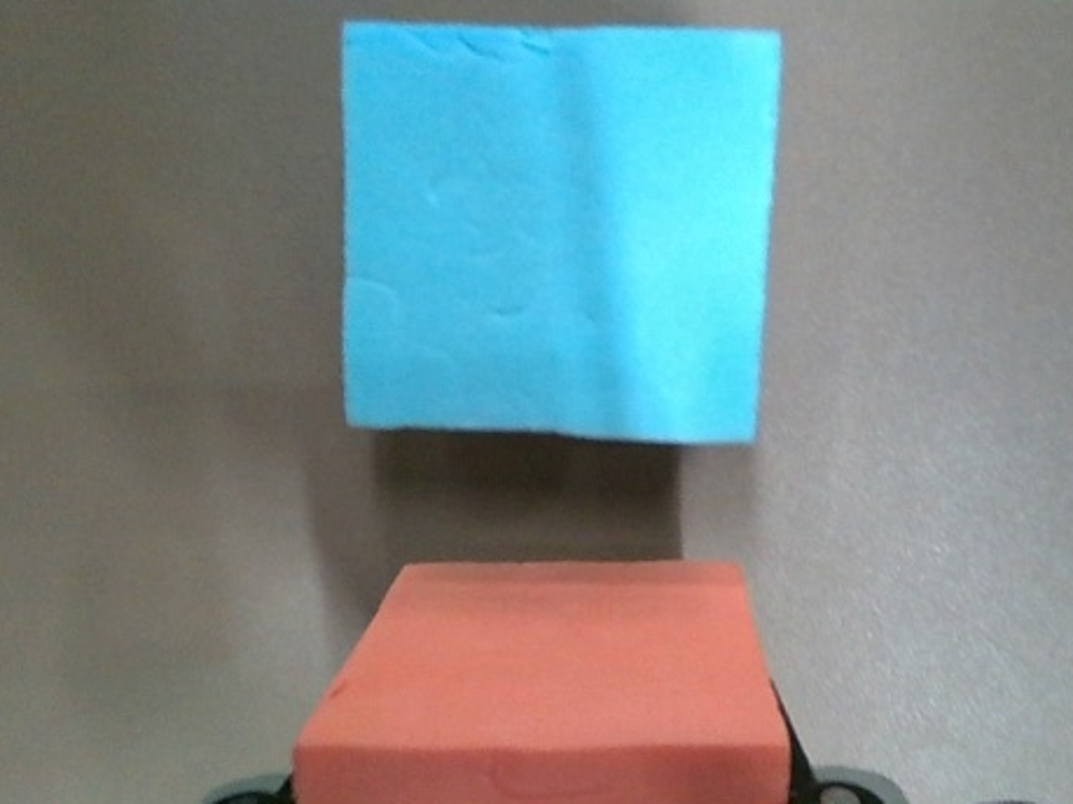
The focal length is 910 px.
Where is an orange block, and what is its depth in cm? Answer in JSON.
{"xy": [541, 756], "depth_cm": 10.8}
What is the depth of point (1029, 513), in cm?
19.2
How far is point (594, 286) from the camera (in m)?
0.13
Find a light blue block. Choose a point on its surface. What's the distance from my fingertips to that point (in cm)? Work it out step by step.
Where the fingertips would meet: at (567, 711), depth ≈ 16.4 cm
Light blue block: at (559, 227), depth ≈ 12.9 cm
Forward = object depth − fingertip depth = 12.9 − 16.4 = -3.5 cm
Right of the fingertips ≈ 0.1 cm
Down from the fingertips ≈ -8.2 cm
Straight-line distance = √(forward² + right² + down²) = √((-3.5)² + 0.1² + (-8.2)²) = 8.9 cm
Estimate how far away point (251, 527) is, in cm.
19.8
